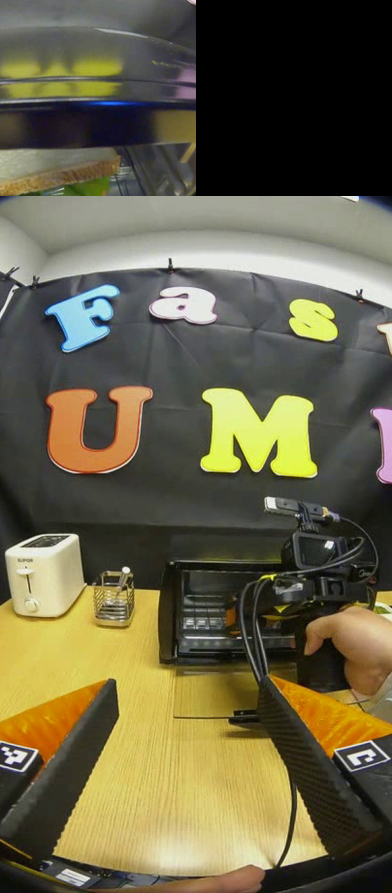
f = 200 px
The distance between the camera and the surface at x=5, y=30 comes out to 15.5 in.
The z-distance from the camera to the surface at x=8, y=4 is 15.5 in.
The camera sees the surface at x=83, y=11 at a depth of 18.0 in.
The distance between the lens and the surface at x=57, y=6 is 17.1 in.
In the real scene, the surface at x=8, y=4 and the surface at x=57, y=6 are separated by 4.7 in, point to point.
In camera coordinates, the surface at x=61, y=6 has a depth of 17.2 in.
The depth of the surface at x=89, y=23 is 18.6 in.
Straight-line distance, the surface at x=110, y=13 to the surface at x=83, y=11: 2.9 in.
